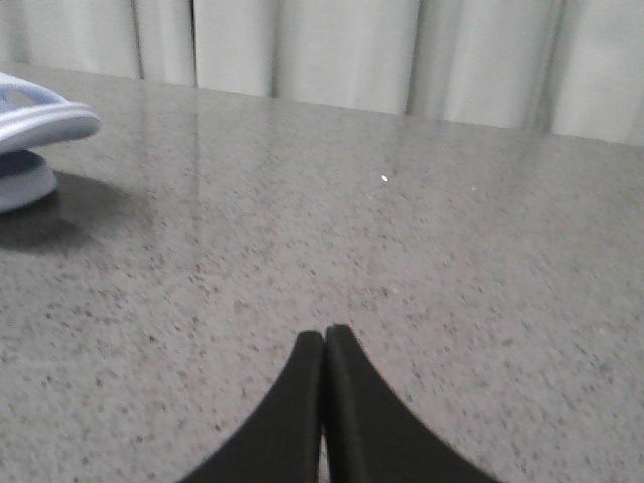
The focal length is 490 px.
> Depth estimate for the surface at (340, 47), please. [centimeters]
57.3
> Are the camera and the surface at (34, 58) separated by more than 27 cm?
Yep
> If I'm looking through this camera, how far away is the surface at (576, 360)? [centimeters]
23.3
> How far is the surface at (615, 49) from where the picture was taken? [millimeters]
519
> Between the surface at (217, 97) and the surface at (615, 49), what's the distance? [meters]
0.438
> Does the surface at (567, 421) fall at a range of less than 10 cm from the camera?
Nope
